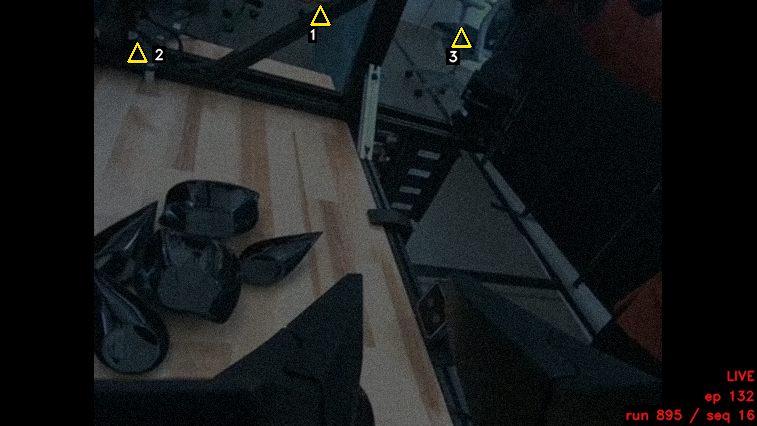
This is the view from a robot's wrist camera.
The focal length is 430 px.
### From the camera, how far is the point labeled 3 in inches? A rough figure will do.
130

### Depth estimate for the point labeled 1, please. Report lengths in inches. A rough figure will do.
24

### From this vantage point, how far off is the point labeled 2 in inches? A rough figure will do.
24

